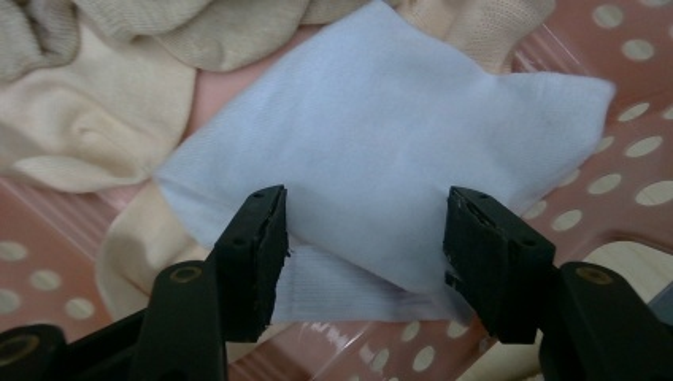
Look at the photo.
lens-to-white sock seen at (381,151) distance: 11.3 centimeters
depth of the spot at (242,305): 7.1 centimeters
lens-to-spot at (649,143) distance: 9.9 centimeters
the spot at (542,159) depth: 10.4 centimeters
